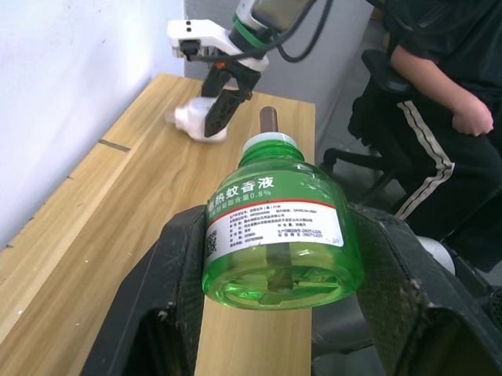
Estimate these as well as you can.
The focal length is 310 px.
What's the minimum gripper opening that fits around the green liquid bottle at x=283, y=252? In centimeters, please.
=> roughly 3.6 centimeters
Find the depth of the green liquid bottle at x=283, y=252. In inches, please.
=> roughly 2.6 inches
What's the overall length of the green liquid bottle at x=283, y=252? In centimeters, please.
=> roughly 5.5 centimeters
